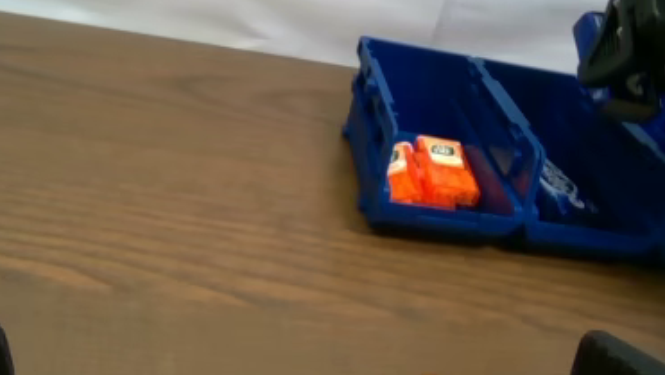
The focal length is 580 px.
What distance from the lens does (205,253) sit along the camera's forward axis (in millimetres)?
353

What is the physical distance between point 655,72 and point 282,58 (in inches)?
14.47

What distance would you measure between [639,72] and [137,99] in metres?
0.368

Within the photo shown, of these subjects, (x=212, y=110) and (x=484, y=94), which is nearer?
(x=484, y=94)

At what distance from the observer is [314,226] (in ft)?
1.307

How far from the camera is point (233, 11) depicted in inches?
22.60

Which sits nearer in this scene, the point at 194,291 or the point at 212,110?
the point at 194,291

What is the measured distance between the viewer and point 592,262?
442 mm

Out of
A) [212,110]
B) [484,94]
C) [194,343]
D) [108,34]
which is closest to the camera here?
[194,343]

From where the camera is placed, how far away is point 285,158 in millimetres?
460

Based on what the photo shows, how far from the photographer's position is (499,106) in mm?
417

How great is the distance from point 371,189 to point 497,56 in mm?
290

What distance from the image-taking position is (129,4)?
566mm

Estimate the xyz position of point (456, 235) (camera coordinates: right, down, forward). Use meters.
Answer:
(0.085, 0.033, 0.419)

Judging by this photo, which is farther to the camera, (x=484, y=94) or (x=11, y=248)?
(x=484, y=94)

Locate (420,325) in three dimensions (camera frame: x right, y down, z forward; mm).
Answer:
(50, 80, 349)

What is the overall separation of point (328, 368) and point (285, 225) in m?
0.113

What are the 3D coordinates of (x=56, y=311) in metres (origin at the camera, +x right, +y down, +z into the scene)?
(-0.143, 0.064, 0.292)

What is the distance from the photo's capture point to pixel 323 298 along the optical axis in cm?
34.7

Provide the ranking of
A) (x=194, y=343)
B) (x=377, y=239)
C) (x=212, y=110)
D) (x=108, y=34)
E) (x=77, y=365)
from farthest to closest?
(x=108, y=34), (x=212, y=110), (x=377, y=239), (x=194, y=343), (x=77, y=365)

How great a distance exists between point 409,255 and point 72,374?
0.221m

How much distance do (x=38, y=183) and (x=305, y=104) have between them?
9.96 inches

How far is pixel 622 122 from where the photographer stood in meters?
0.451
